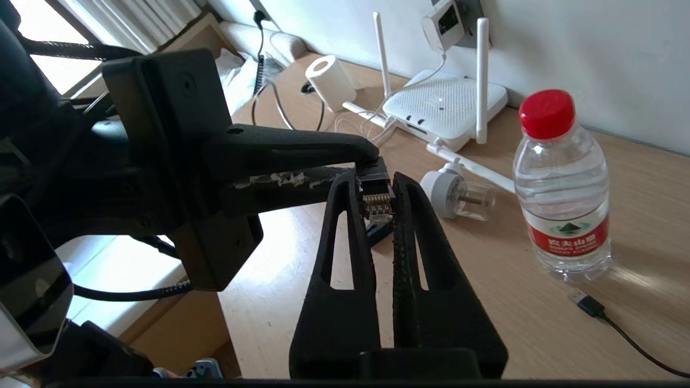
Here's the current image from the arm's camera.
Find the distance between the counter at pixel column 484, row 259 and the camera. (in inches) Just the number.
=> 15.5
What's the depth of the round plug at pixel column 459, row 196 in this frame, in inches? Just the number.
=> 17.5
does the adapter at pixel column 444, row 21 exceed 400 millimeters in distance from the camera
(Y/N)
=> Y
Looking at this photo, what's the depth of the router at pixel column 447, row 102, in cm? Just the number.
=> 56.2
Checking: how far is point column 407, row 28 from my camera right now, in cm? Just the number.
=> 62.9
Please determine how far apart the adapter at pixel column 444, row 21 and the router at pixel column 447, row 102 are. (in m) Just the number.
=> 0.126
